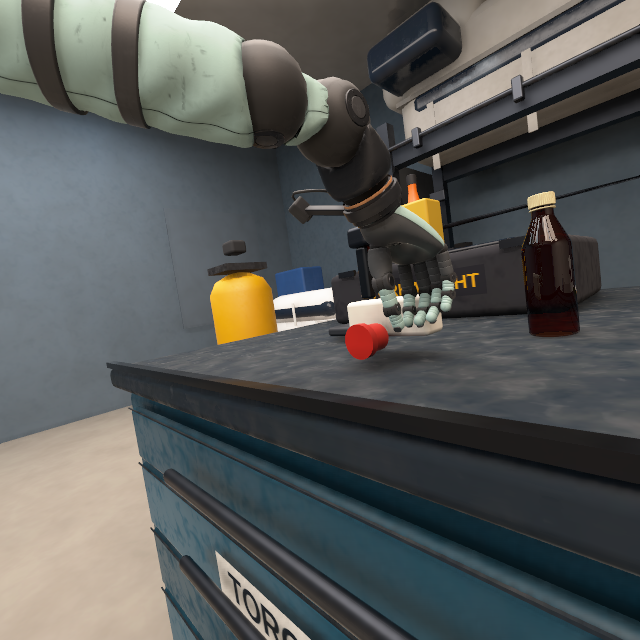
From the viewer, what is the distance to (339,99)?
29.9 cm

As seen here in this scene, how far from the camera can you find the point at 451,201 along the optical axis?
12.636ft

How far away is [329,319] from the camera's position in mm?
3543

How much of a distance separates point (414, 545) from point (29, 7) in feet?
1.451

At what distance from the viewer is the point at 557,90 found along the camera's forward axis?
79.28 inches

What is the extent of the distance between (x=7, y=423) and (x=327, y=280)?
412.1 cm

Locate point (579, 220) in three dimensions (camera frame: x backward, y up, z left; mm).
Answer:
(-3071, 891, -2323)

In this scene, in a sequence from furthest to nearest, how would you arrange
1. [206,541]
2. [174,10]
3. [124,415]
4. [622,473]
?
1. [124,415]
2. [174,10]
3. [206,541]
4. [622,473]

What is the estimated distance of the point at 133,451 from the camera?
8.626 ft

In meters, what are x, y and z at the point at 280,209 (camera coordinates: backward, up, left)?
(-5.836, 1.880, 0.672)

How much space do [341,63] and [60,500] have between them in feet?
15.534

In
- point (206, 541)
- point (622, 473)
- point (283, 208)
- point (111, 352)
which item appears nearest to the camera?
point (622, 473)

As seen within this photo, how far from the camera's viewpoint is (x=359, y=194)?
0.344 metres

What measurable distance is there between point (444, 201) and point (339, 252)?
1.951m

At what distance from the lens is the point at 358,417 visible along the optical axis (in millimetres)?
296

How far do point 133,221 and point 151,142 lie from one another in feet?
3.610

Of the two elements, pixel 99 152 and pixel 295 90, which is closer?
pixel 295 90

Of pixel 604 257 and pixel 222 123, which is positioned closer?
pixel 222 123

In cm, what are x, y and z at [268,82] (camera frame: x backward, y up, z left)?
(-25.1, 17.4, 3.8)

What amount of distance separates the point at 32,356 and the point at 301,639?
14.025ft

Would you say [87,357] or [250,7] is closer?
[250,7]

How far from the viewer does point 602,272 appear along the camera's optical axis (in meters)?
3.011

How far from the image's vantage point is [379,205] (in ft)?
1.139
